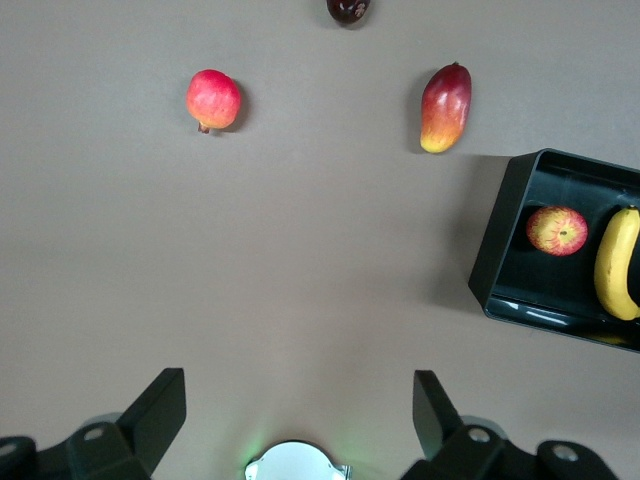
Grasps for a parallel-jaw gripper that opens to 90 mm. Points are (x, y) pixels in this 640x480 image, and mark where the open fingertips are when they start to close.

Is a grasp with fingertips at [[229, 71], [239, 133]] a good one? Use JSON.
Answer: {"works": false, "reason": "slips"}

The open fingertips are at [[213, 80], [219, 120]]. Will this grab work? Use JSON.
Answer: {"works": false, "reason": "too_narrow"}

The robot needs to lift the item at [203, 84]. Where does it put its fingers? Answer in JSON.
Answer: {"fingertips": [[208, 68], [224, 131]]}

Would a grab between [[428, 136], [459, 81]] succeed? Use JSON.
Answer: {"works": false, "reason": "too_narrow"}

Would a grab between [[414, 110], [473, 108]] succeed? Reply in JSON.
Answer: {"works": true}

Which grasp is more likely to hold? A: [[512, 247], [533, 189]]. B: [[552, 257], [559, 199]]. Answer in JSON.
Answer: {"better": "B", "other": "misses"}

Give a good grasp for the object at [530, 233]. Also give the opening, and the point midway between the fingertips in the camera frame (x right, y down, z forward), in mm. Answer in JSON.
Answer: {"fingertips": [[540, 256], [566, 200]], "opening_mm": 90, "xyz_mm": [346, -23, 578]}

